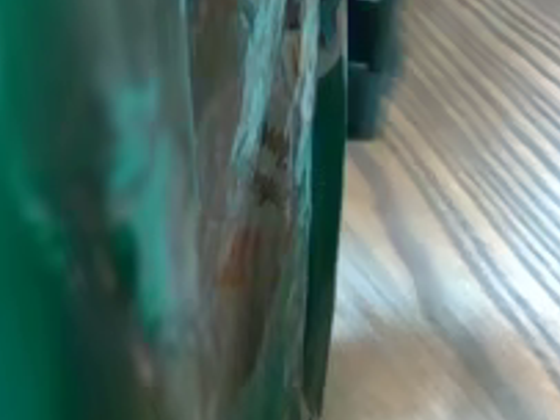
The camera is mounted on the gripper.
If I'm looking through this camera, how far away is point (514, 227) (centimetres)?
Looks like 47.0 centimetres.
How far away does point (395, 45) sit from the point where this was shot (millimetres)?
Depth: 275 millimetres.
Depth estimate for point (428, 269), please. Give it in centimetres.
That's 49.5 centimetres.
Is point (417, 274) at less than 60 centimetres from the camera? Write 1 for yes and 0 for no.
1
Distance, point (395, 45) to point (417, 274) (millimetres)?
Around 242 millimetres, point to point.
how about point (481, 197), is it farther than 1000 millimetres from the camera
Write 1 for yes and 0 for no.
0
